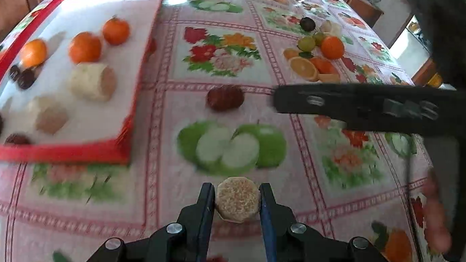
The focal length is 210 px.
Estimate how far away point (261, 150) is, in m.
0.162
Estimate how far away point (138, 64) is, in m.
0.176
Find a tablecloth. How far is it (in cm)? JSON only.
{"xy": [171, 210], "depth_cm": 12.1}
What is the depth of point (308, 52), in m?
0.266
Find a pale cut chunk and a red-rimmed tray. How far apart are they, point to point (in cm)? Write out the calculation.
Pale cut chunk: at (237, 199), depth ~ 10.3 cm
Red-rimmed tray: at (70, 150), depth ~ 9.7 cm
Gap in the image plane ~ 10.4 cm
Depth gap = 10.3 - 9.7 = 0.6 cm
Distance = sqrt(gap in the image plane**2 + depth gap**2) = sqrt(10.4**2 + 0.6**2) = 10.4 cm
